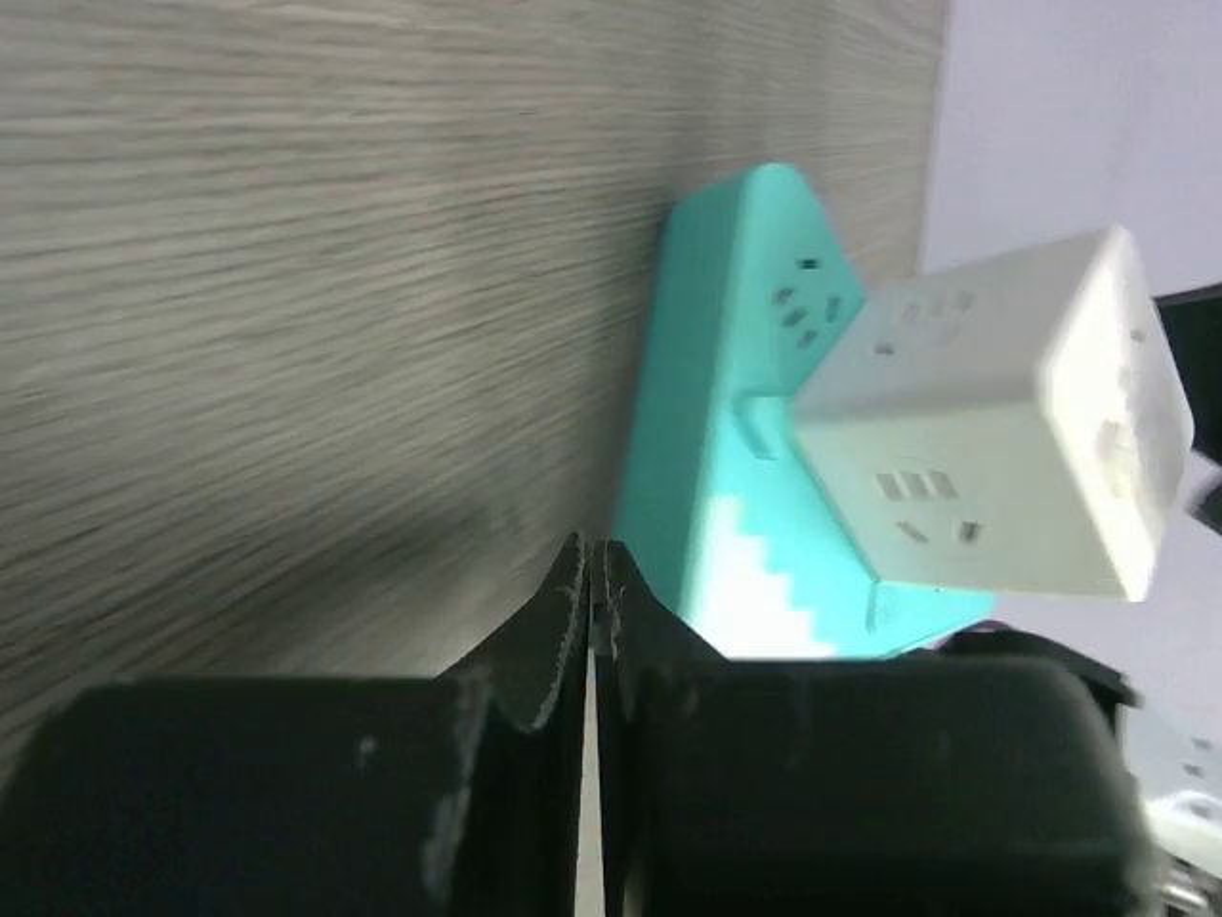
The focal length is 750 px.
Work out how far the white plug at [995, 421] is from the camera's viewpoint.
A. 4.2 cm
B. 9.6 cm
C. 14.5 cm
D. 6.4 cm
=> C. 14.5 cm
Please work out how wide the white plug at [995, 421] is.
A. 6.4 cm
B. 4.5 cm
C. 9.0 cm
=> C. 9.0 cm
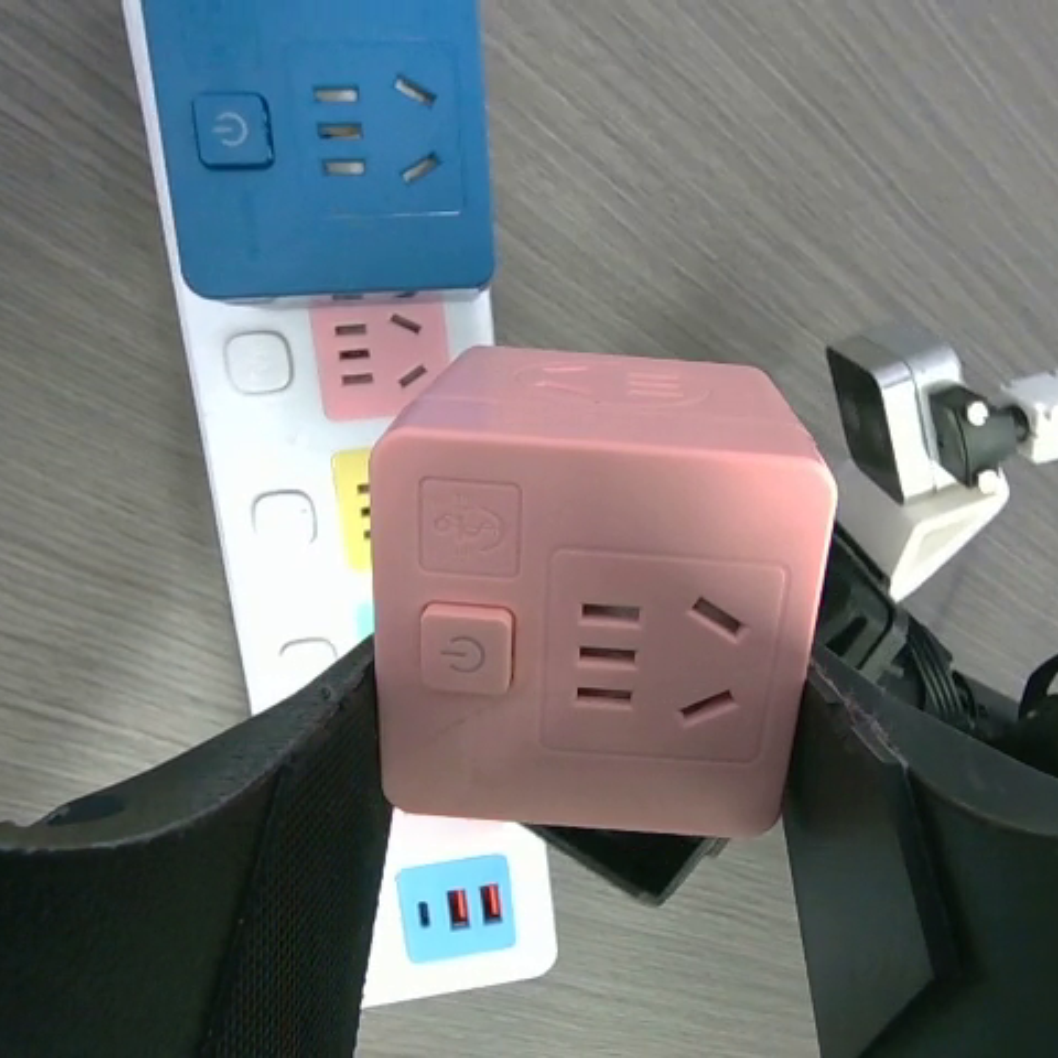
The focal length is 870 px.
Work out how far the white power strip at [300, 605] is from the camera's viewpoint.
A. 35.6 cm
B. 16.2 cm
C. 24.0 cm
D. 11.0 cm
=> C. 24.0 cm
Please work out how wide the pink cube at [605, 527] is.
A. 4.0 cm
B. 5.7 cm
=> B. 5.7 cm
